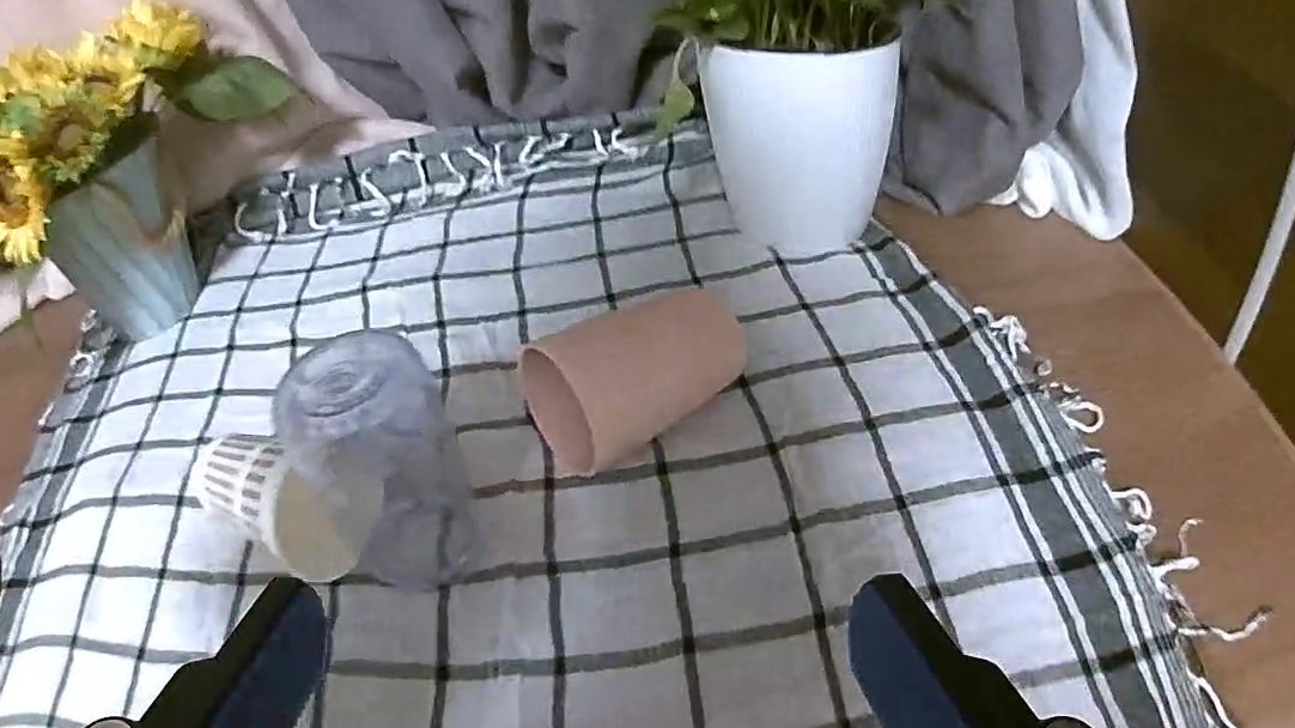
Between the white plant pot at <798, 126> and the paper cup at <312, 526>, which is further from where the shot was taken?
The white plant pot

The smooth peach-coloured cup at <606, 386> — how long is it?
Approx. 4.8 in

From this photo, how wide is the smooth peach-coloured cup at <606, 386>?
Approx. 2.6 in

